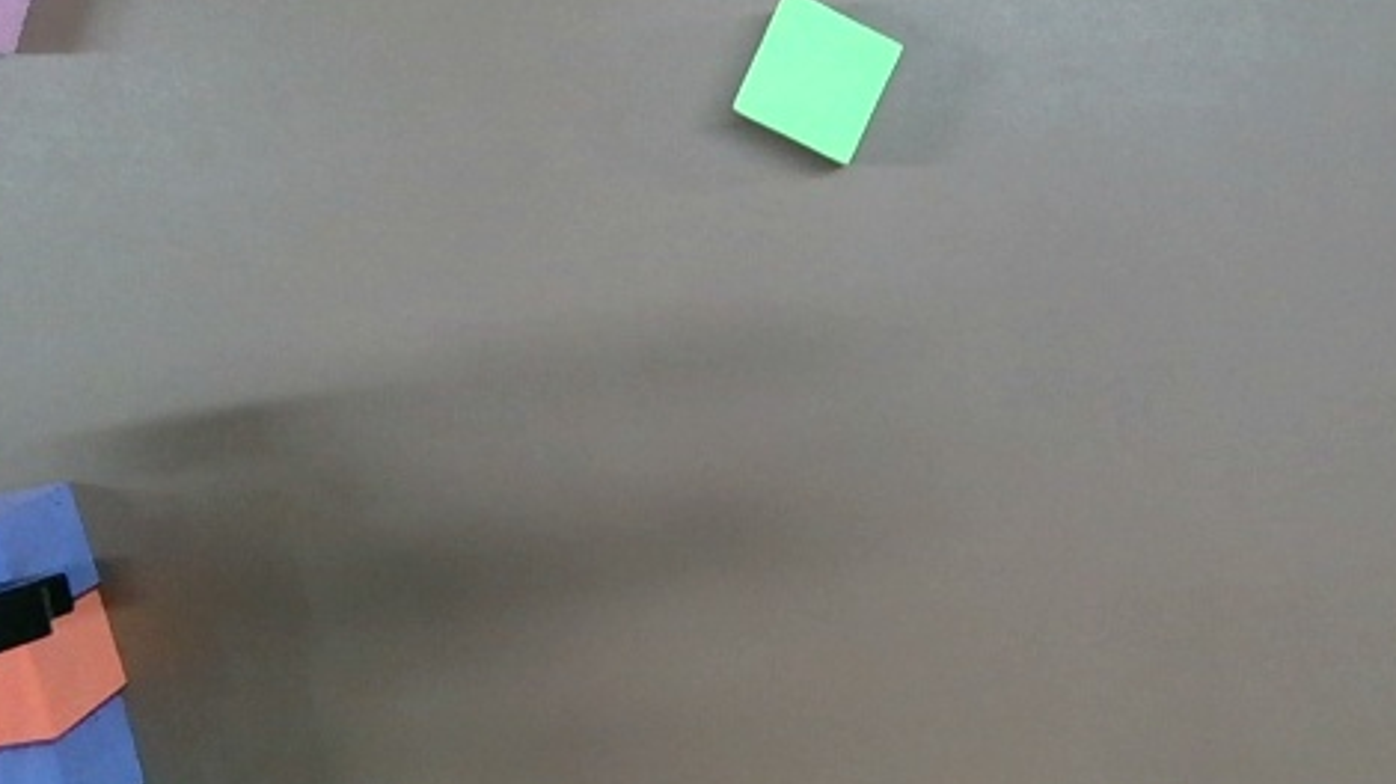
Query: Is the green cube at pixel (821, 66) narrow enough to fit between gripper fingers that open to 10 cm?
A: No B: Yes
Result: B
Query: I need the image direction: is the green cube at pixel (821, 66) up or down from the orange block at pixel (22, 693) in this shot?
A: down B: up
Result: B
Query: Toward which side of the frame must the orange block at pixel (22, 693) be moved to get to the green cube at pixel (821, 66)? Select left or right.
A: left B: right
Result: B
